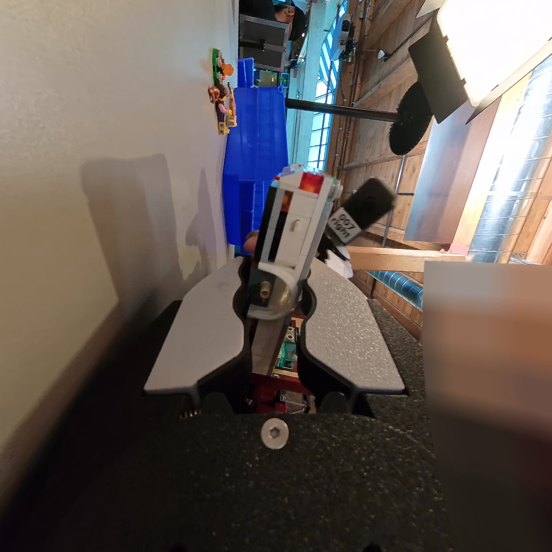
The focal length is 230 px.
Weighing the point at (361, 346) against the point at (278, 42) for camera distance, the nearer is the point at (361, 346).
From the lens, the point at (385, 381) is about 2.5 in away.
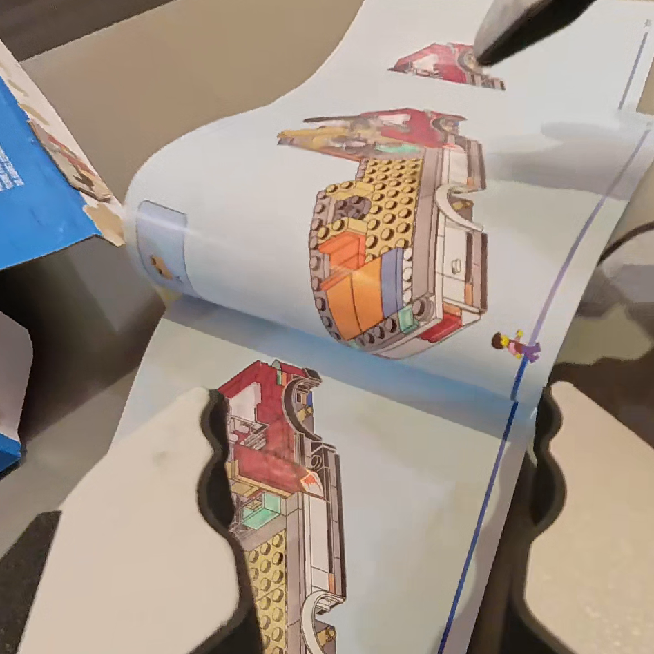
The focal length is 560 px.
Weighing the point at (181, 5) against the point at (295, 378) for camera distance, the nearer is the point at (295, 378).
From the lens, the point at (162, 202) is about 6.8 in away.
